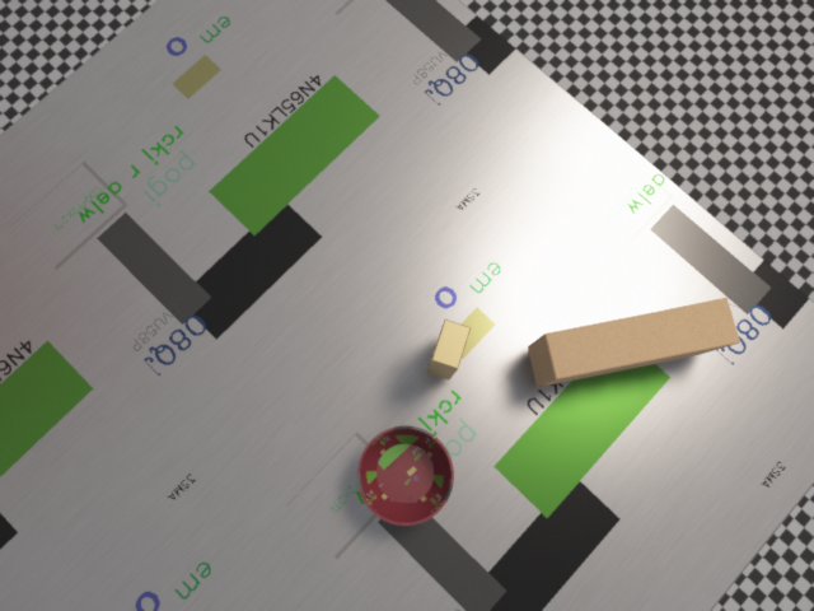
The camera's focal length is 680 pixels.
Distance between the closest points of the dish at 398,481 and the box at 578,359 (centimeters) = 8.8
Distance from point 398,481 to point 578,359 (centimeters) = 16.6
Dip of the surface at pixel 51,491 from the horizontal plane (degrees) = 0
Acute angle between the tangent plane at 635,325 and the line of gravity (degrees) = 90
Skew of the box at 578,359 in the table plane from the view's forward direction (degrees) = 76
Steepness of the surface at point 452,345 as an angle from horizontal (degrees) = 0
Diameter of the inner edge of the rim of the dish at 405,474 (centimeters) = 6.7
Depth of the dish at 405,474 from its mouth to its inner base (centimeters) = 2.8
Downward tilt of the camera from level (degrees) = 79
